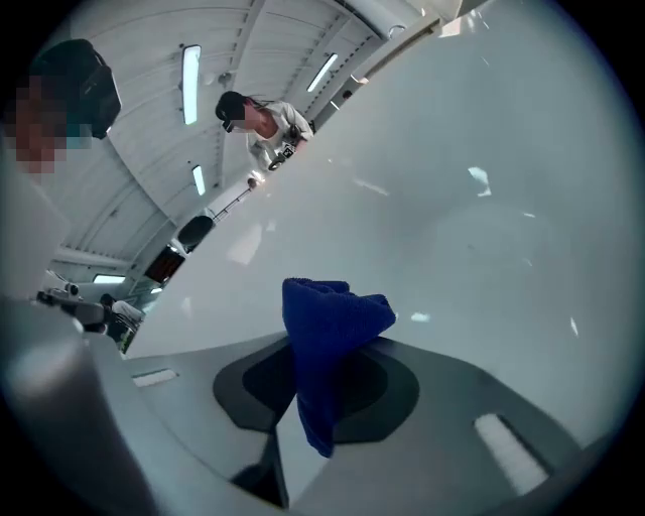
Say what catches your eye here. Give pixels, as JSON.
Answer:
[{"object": "blue cloth", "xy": [329, 349]}]

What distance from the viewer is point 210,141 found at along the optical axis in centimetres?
235.0

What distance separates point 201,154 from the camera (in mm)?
2439

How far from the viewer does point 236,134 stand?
2741 mm
